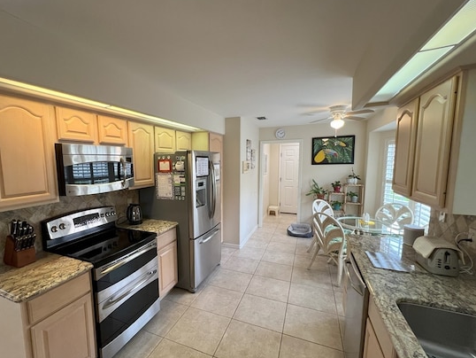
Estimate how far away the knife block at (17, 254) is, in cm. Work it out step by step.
Edge pixels: (3, 252), (36, 252)
Actual span ≈ 23.5 cm
Apparent span = 36 - 3 = 33 px
Focal length ≈ 230 px
Distance = focal length · actual span / apparent span = 230 · 23.5 / 33 = 163.8 cm
